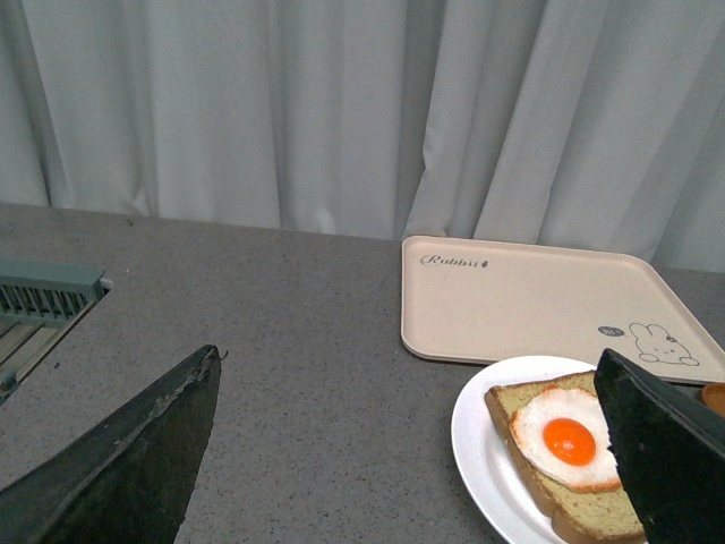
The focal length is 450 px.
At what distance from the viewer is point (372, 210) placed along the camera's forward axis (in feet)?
2.26

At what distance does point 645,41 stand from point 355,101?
35.7cm

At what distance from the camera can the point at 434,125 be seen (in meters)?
0.60

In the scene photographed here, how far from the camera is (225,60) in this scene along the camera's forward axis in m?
0.59

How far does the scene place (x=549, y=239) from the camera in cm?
70.2

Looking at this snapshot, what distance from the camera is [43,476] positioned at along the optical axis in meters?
0.06

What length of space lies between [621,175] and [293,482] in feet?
1.90

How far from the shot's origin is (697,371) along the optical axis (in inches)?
20.04

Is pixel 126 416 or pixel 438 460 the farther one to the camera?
pixel 438 460

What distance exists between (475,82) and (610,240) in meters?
0.32

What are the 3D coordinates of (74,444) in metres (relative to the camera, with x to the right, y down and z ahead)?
(-0.043, 0.025, 0.067)

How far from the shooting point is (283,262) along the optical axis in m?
0.65

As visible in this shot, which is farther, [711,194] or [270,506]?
[711,194]

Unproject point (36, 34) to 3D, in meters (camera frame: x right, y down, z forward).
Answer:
(-0.429, -0.321, 0.591)

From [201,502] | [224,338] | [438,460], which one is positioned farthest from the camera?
[224,338]

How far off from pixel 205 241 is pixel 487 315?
425 mm

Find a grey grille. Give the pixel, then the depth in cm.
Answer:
(45,297), 58.5 cm

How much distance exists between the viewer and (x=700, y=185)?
2.097ft
